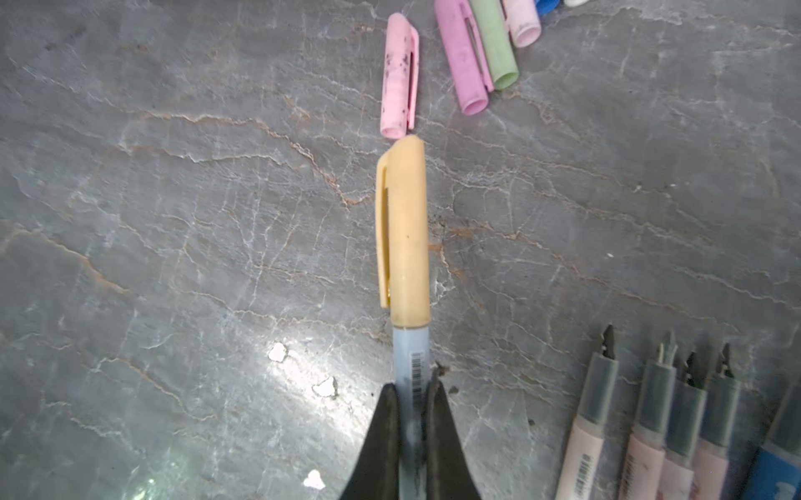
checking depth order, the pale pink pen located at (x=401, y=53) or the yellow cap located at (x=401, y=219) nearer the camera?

The yellow cap

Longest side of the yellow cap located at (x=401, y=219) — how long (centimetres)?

Roughly 5.6 centimetres

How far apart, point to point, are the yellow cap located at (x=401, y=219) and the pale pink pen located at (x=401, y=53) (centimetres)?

Roughly 9.9 centimetres

